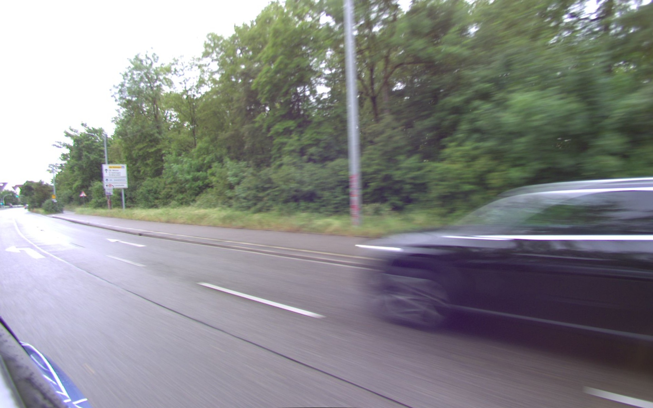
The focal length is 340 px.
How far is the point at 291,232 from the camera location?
1363 centimetres

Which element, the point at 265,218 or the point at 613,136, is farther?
the point at 265,218

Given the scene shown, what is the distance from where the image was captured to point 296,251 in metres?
9.51

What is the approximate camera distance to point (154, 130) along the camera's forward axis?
37.0 metres

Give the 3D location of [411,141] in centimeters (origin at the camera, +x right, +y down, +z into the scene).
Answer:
(399, -264, 1502)

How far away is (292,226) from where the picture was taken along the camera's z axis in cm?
1369

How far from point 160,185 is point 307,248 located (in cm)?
2543

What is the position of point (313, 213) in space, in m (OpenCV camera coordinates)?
(-0.39, 0.46, 15.51)

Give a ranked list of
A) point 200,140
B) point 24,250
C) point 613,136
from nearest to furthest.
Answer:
point 613,136
point 24,250
point 200,140

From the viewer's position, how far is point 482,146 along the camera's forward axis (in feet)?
37.2

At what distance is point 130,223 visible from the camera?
80.2ft

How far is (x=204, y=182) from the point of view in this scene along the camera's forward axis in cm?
2805

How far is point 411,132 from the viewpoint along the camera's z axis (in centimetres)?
1436

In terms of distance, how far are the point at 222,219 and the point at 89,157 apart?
63.6m

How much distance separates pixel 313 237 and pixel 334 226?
1053 millimetres

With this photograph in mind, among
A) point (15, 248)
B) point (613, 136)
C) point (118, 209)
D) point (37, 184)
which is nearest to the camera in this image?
point (613, 136)

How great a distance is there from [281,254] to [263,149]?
1964 centimetres

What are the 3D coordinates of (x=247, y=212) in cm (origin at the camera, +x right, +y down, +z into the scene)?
(-388, 47, 1768)

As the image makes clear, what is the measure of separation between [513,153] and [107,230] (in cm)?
2262

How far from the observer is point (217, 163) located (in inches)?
1107

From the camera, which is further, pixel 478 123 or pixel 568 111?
pixel 478 123

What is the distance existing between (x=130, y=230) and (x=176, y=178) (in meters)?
11.9

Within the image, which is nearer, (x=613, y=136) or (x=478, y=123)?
(x=613, y=136)
